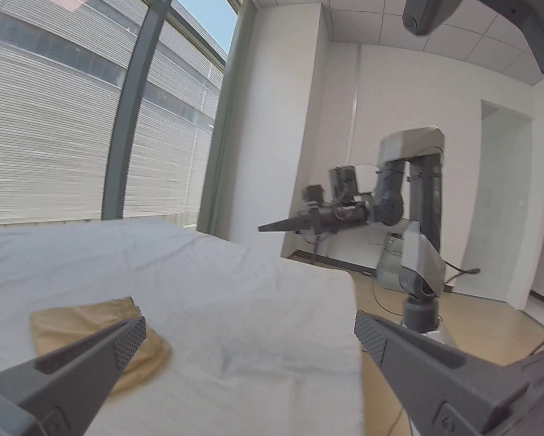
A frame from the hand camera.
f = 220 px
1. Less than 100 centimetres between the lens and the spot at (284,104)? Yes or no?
No
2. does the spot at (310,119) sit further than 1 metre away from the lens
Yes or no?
Yes
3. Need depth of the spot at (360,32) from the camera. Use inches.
89.0 inches from the camera.
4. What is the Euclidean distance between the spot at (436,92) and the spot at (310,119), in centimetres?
Just about 182.2 centimetres.
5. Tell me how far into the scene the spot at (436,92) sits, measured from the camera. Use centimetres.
Estimated at 230.1 centimetres.
